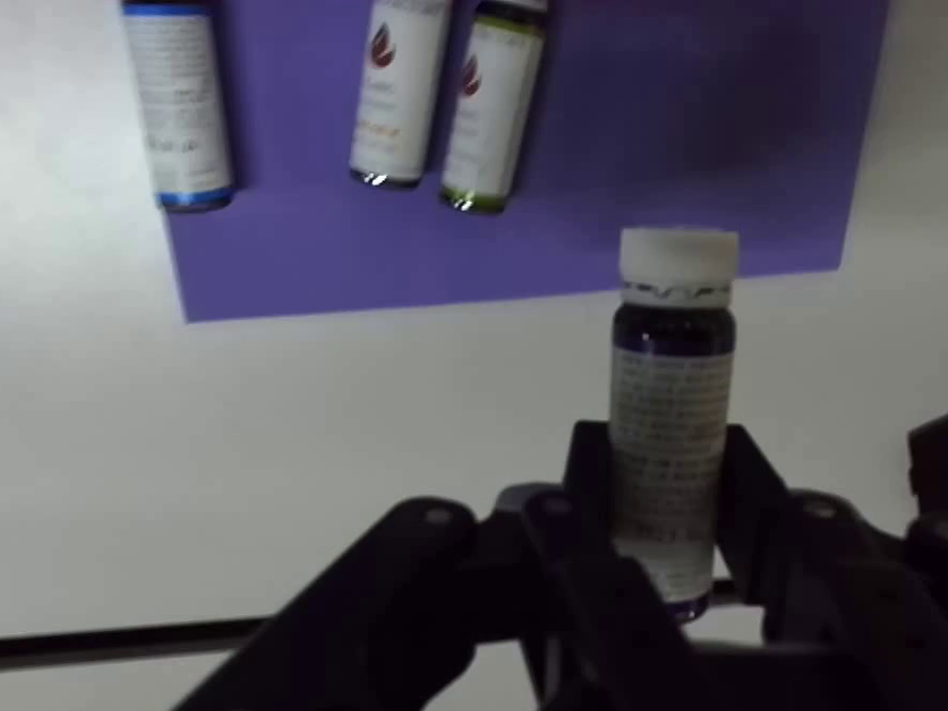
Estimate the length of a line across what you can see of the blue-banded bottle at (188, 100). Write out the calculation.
Physical size ≈ 2.4 cm
Endpoints: (141, 109), (222, 95)
Size in the image = √((222 − 141)² + (109 − 95)²) = 82 px
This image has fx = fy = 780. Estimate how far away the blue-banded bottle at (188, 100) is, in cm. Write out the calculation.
Distance from the camera = focal length × physical size / size in the image = 780 × 2.4 / 82 = 22.8 cm
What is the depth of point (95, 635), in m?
0.349
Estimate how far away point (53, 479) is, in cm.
31.1
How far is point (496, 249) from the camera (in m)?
0.300
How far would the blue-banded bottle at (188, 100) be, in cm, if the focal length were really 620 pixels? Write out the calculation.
Distance from the camera = focal length × physical size / size in the image = 620 × 2.4 / 82 = 18.1 cm
